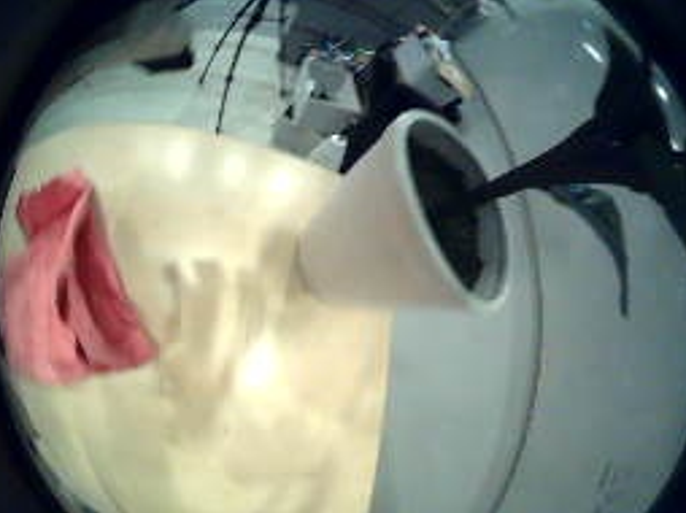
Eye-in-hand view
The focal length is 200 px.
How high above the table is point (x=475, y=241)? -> Its height is 0.173 m.
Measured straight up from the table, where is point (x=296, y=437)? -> Its height is 0.000 m.
